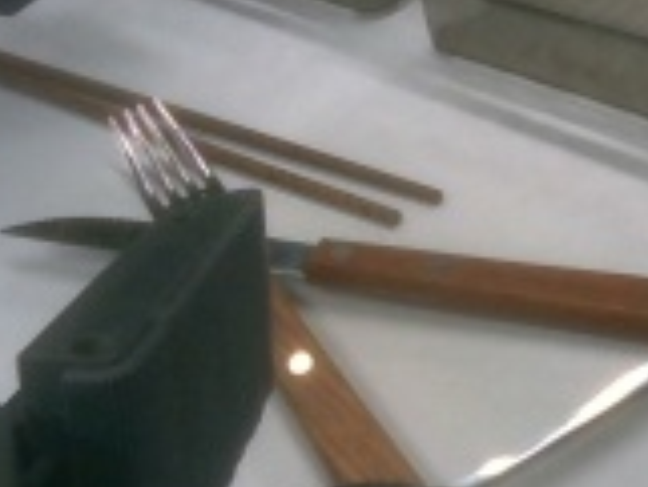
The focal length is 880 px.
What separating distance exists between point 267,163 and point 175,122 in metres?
0.05

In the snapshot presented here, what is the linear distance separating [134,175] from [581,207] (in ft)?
0.52

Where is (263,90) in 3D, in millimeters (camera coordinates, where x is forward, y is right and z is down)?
(342, -22, -59)

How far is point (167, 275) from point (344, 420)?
13.3 centimetres

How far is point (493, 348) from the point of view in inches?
8.76

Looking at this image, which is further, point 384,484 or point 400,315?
point 400,315

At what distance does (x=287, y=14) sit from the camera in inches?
15.00

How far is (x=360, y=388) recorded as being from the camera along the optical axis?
227 millimetres

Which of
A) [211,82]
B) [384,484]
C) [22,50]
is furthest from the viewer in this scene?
[22,50]

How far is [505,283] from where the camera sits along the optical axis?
0.22 metres

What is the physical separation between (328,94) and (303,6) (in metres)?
0.07

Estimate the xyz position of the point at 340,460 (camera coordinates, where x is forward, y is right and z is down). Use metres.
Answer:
(0.200, 0.005, 0.048)

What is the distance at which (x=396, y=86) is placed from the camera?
321 millimetres

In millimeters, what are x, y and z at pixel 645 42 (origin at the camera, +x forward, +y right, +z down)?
(245, 95, -60)

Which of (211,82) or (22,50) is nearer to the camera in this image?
(211,82)

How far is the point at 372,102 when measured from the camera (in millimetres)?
317

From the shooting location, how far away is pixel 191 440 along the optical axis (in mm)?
81

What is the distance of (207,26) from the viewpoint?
1.285 ft

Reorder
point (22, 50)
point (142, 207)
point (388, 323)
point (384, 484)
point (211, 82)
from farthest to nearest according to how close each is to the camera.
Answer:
point (22, 50) > point (211, 82) > point (142, 207) > point (388, 323) > point (384, 484)

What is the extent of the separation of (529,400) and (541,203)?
7.0 cm

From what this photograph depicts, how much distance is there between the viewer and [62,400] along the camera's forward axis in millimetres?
70

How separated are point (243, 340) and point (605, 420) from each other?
13.2 cm

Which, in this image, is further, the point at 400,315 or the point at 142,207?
the point at 142,207
